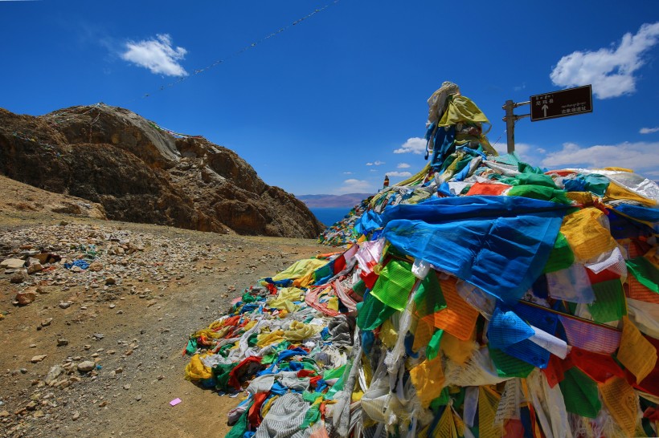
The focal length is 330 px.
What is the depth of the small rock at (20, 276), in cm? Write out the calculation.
Edges: (9, 281), (27, 273)
Real size ≈ 35.9 cm
Size in the image = √((27 - 9)² + (281 - 273)²) = 20 px
Distance from the camera = focal length · real size / size in the image = 330 · 35.9 / 20 = 592.4 cm
